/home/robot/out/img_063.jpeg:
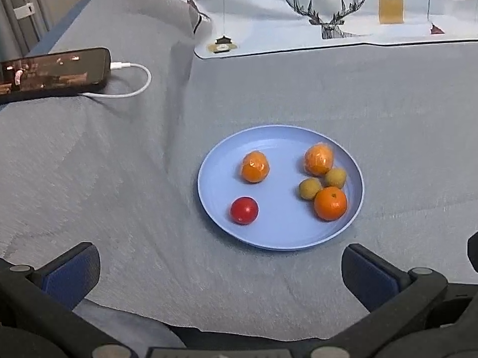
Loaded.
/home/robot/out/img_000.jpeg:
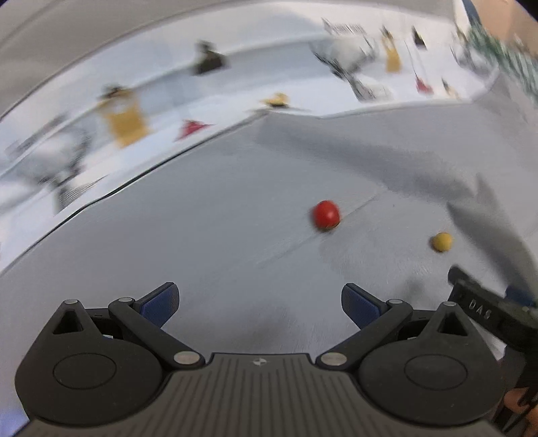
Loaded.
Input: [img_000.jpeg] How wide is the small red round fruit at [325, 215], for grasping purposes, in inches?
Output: 1.4
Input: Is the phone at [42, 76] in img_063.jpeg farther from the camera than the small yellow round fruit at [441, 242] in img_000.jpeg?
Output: Yes.
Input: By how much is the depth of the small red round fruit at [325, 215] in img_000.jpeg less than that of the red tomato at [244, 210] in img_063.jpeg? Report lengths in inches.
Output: 5.3
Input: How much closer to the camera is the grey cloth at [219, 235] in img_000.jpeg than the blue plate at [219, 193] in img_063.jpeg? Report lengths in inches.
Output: 6.7
